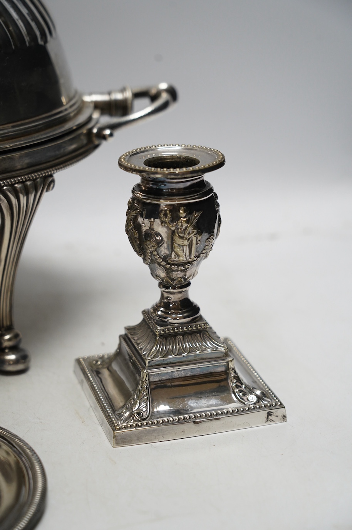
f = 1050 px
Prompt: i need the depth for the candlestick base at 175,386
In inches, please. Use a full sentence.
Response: In this image, the depth of the candlestick base at 175,386 is roughly 21.7in.

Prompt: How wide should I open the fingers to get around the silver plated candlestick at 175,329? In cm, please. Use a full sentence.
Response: The breadth of the silver plated candlestick at 175,329 is about 8.1cm.

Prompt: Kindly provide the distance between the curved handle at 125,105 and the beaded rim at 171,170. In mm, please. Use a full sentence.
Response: The direct distance between the curved handle at 125,105 and the beaded rim at 171,170 works out to 175mm.

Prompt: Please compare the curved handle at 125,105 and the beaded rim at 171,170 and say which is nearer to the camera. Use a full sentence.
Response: Checking the curved handle at 125,105 against the beaded rim at 171,170, the one with less depth is the beaded rim.

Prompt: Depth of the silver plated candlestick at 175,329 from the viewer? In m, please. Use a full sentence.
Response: The silver plated candlestick at 175,329 lies at roughly 0.557m from the camera.

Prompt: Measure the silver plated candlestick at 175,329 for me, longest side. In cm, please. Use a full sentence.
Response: In the real world, the longest dimension of the silver plated candlestick at 175,329 is about 15.2cm.

